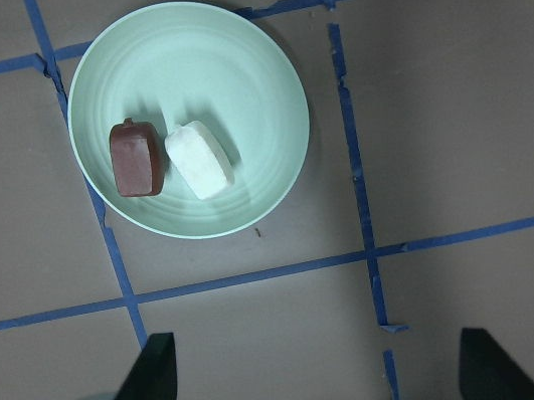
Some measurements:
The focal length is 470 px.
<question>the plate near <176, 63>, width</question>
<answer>Approximately 19.7 cm</answer>
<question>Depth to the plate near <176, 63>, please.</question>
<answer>Approximately 39.4 cm</answer>
